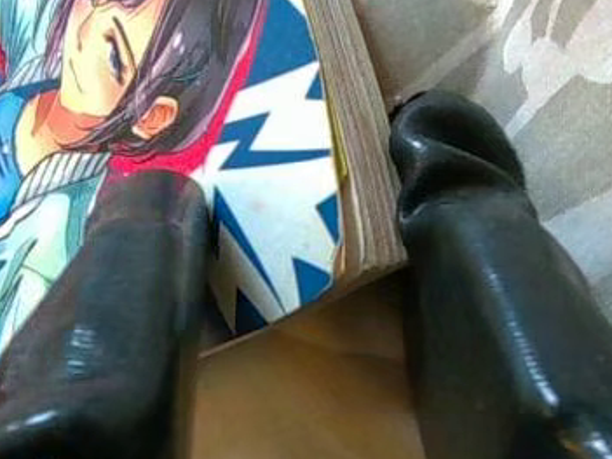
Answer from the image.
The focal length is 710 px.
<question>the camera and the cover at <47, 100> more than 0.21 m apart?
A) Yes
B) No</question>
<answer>B</answer>
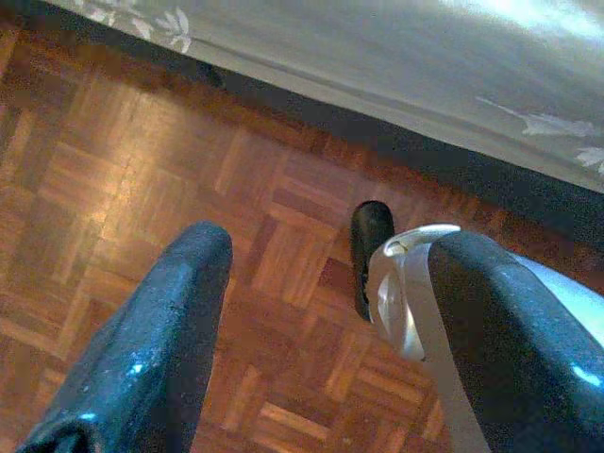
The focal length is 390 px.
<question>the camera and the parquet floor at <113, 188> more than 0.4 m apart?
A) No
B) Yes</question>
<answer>B</answer>
